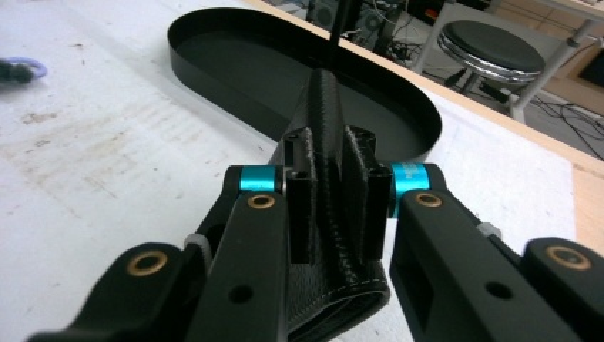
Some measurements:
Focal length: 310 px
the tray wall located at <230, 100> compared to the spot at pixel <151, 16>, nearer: the tray wall located at <230, 100>
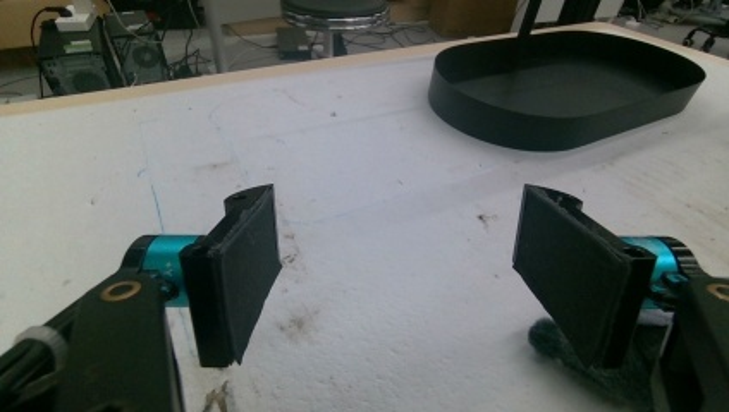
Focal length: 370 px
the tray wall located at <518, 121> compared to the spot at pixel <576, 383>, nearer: the spot at pixel <576, 383>
